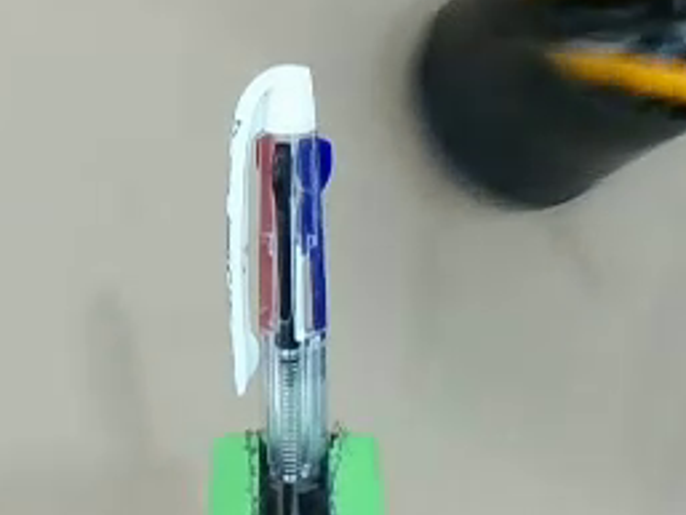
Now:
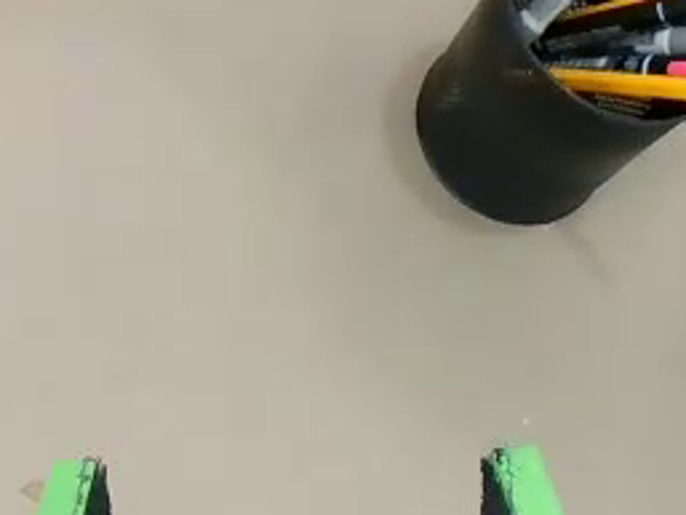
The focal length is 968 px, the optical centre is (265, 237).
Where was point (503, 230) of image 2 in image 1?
[498, 209]
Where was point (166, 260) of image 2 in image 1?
[127, 227]
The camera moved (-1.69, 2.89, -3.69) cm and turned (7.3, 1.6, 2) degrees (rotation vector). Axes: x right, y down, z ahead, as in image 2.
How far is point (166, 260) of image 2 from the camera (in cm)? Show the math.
Same point in image 1: (127, 227)
Lens distortion: small
Corrected for the turn = (127, 227) rotated by (-7.3, -1.6, -2) degrees = (100, 356)
Shift in y = 356 − 260 = 96 px
Pixels from centre = 356 − 237 = 119 px
Depth = (focal length × move down − pixels from centre × move ahead) ÷ shift = (968 × 2.89 − 119 × (-3.69)) ÷ 96 = (2797.52 − (-439.11)) ÷ 96 = 3236.63 ÷ 96 = 33.7 cm
